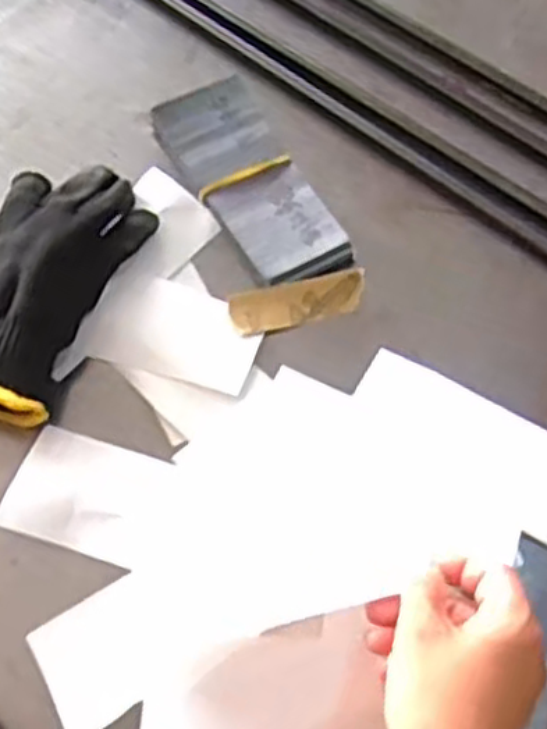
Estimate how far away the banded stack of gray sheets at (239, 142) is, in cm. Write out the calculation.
Opposite edges: (185, 93), (312, 276)
True size ≈ 15.4 cm
Size in the image = √((312 − 185)² + (276 − 93)²) = 223 px
Focal length ≈ 920 px
Distance from the camera = focal length × true size / size in the image = 920 × 15.4 / 223 = 63.5 cm
